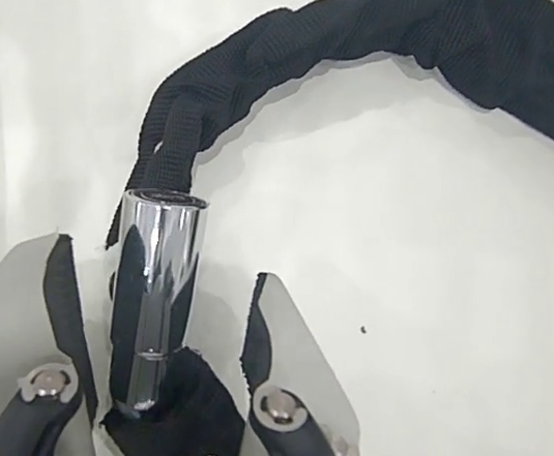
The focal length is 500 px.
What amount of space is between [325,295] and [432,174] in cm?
5.4

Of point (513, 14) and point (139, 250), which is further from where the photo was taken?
point (513, 14)

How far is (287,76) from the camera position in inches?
6.25

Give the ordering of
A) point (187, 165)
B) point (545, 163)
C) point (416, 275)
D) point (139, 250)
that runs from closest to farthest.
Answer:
1. point (139, 250)
2. point (187, 165)
3. point (416, 275)
4. point (545, 163)

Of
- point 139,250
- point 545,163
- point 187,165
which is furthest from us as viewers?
point 545,163

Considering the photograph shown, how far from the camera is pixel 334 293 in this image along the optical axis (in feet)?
0.497

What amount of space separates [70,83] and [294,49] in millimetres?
70

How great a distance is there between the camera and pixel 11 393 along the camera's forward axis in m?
0.078

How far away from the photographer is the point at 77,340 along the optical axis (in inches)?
3.56

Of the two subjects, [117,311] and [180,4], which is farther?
[180,4]

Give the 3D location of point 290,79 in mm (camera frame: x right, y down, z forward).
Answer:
(4, -45, 160)

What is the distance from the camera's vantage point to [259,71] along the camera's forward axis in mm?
152

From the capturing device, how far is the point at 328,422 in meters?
0.088

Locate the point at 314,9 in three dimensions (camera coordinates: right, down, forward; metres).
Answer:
(0.010, -0.064, 0.158)

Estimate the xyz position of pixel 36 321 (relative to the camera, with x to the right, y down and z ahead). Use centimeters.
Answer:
(-4.4, 1.7, 8.5)

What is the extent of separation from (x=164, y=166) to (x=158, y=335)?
4.6 centimetres

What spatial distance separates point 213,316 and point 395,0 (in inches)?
4.23

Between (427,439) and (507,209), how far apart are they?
0.077 meters

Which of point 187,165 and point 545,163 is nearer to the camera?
point 187,165

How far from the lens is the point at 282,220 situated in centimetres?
15.5

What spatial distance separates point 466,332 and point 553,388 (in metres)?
0.030

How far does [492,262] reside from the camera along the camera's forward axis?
16.6 centimetres

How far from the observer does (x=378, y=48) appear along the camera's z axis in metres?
0.171
